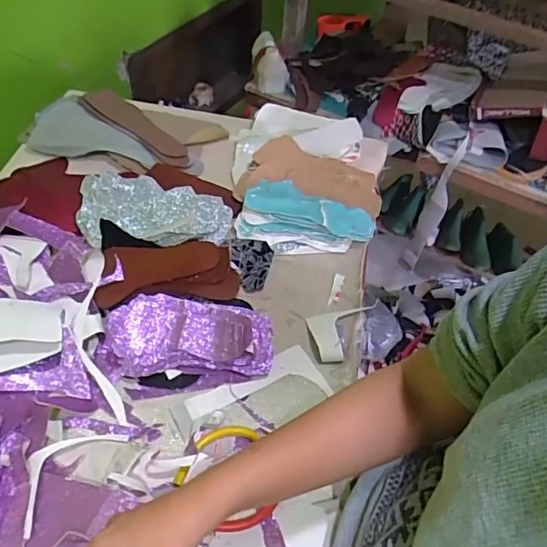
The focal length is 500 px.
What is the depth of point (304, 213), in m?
0.754
